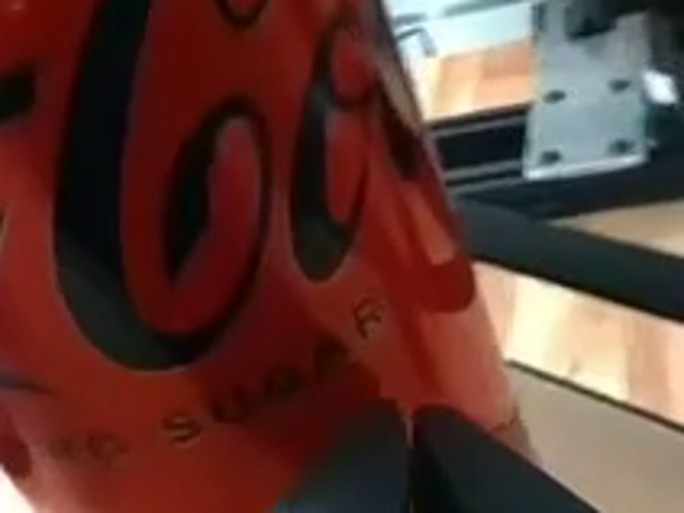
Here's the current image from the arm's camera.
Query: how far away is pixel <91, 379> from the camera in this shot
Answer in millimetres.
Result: That's 110 millimetres.
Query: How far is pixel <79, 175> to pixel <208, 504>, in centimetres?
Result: Around 4.1 centimetres.
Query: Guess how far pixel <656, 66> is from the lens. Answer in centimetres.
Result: 43.9 centimetres.
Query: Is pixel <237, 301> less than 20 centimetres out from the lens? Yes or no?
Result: yes
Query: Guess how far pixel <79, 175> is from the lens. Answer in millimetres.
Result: Roughly 100 millimetres.
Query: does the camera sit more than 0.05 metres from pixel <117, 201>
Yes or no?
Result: yes
